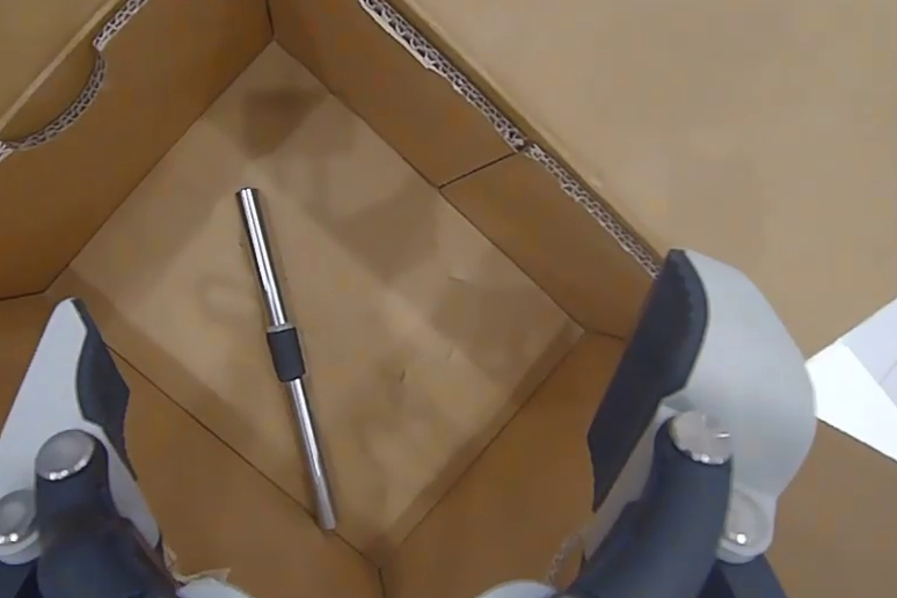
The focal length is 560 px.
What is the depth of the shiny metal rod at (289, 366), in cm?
34.9
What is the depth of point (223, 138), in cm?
35.9
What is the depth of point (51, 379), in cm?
9.6
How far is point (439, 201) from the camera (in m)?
0.38
